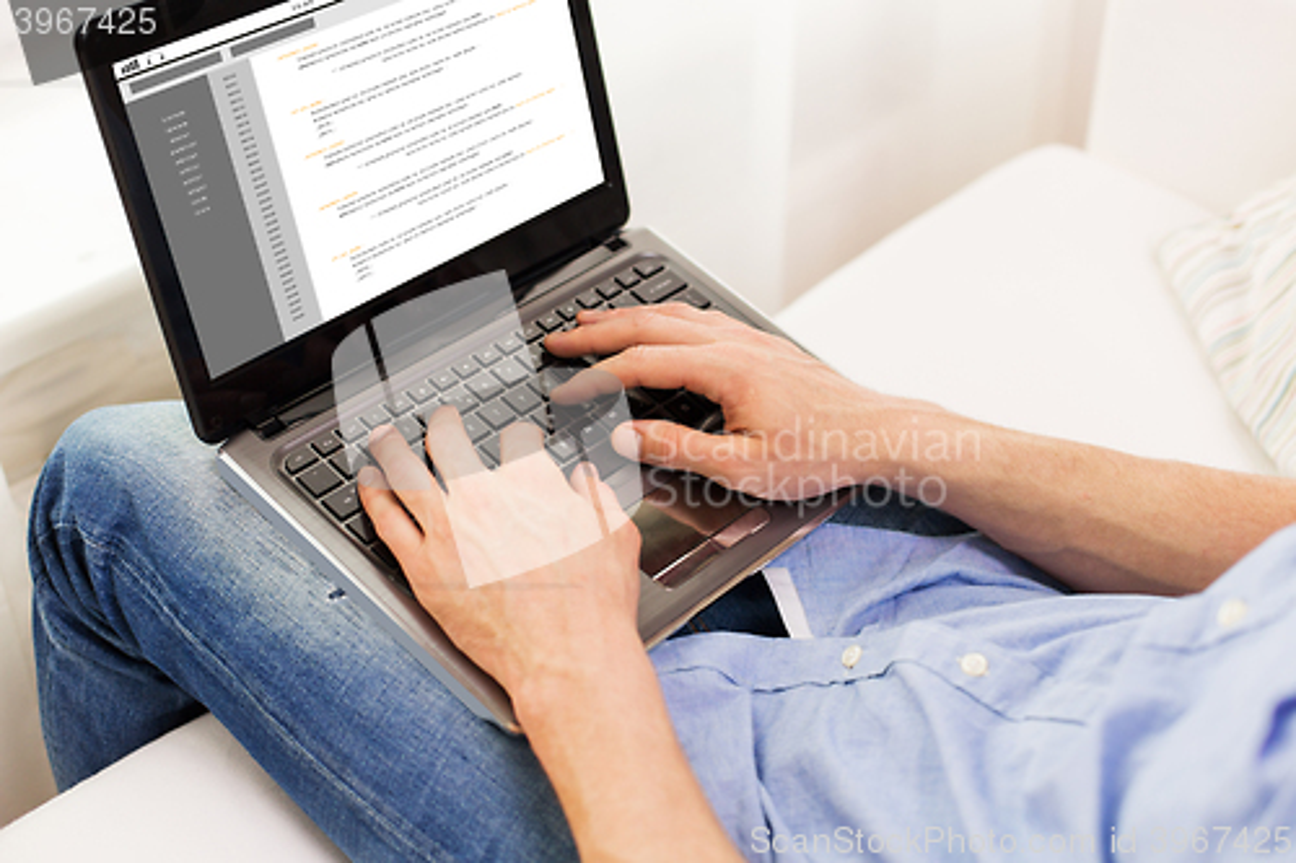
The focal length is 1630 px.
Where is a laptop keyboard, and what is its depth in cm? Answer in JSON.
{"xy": [498, 405], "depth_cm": 95.6}
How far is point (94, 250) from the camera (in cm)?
101.7
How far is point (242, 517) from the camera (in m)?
0.93
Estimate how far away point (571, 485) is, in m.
0.93
